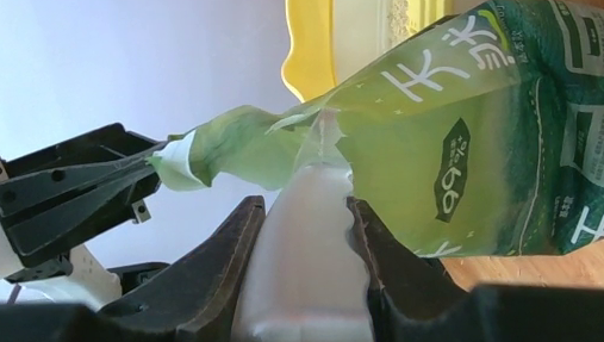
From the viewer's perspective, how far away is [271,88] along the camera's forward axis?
905mm

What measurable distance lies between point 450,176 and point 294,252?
5.64 inches

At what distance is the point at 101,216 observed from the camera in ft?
1.21

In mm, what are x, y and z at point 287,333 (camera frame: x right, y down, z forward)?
(-2, 24, 77)

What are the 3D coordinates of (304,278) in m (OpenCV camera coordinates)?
(0.000, 0.019, 0.091)

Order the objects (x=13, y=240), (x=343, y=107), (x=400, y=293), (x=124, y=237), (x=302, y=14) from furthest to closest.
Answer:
(x=124, y=237) → (x=302, y=14) → (x=13, y=240) → (x=343, y=107) → (x=400, y=293)

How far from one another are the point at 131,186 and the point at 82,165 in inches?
1.46

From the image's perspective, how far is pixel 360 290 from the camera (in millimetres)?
85

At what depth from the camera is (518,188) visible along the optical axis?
24.6cm

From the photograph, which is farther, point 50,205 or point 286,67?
point 286,67

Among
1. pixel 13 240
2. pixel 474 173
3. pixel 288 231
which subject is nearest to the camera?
pixel 288 231

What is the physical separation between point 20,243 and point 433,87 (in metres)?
0.28

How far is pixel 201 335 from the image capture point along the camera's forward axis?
0.06m

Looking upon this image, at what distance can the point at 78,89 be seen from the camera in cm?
84.7

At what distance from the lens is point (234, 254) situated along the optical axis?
0.10 meters

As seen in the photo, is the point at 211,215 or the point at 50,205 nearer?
the point at 50,205

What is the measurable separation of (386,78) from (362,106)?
26 mm

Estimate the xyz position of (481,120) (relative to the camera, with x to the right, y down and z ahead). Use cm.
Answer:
(8.1, -2.3, 22.8)

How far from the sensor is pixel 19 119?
2.800ft

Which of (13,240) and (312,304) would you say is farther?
(13,240)

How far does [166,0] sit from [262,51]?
0.582 feet

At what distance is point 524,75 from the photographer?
0.24 m

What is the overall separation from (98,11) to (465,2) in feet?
2.02
